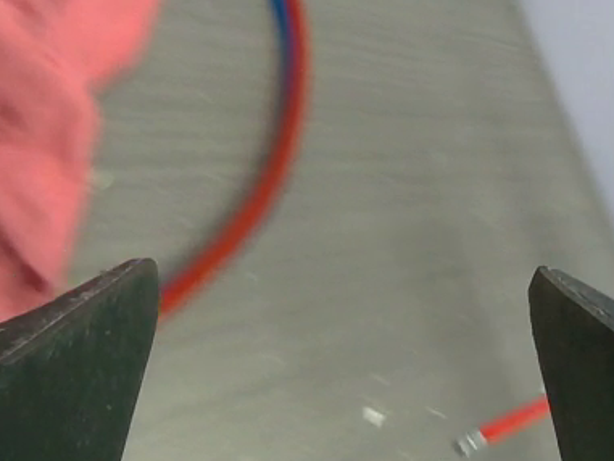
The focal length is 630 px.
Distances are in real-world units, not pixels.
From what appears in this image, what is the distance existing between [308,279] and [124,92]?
177mm

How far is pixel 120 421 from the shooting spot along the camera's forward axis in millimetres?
128

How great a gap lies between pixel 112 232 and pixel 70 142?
0.058 m

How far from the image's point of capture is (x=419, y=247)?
0.539 meters

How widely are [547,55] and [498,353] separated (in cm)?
51.6

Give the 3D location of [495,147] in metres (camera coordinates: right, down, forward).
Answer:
(0.208, -0.091, 0.679)

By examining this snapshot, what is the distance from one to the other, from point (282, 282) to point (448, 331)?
0.544 feet

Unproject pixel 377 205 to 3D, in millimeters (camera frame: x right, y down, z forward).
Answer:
(60, -21, 526)

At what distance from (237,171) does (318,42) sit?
0.176 metres

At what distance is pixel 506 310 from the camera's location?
582 mm

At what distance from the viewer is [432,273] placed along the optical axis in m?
0.537

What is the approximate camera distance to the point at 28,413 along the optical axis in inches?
3.64

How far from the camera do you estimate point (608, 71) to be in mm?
849

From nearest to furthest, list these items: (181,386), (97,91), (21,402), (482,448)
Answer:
1. (21,402)
2. (181,386)
3. (97,91)
4. (482,448)

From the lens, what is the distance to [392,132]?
57.6 centimetres

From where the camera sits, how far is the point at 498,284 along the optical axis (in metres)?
0.590

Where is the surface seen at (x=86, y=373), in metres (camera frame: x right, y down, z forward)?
(-0.037, 0.024, 0.111)

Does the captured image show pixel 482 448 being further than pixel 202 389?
Yes

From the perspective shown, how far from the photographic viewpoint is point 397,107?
23.43 inches

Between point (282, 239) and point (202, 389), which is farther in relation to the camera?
point (282, 239)

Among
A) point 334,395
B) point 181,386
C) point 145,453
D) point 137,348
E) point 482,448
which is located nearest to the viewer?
point 137,348

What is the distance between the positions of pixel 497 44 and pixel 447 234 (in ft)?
1.111

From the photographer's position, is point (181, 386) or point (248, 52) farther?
point (248, 52)
